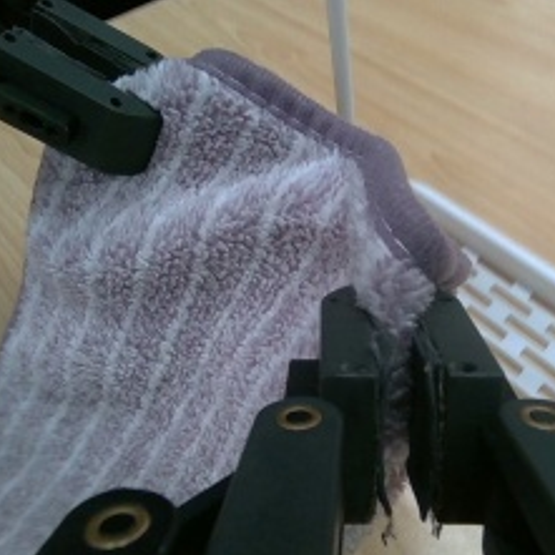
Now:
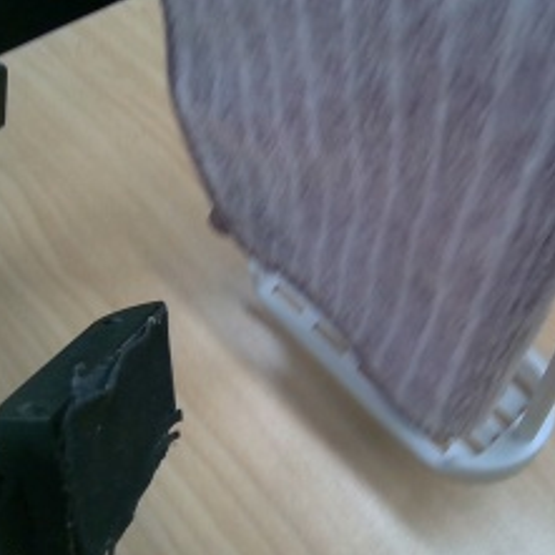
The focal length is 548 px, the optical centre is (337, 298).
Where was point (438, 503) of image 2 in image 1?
hidden
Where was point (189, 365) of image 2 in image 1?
hidden
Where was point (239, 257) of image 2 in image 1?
hidden
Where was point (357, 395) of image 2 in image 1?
hidden
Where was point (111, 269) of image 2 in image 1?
hidden
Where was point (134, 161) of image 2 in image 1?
hidden
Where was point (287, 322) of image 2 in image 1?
hidden
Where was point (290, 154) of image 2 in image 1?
moved
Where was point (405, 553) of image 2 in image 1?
hidden
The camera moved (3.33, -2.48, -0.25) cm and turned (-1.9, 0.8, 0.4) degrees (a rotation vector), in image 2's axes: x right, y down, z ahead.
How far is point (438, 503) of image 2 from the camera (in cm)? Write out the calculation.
Match in image 1: hidden, so can't triangulate
Depth ≈ 21.6 cm
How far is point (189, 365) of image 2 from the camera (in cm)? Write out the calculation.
Match in image 1: hidden, so can't triangulate
Depth ≈ 26.2 cm
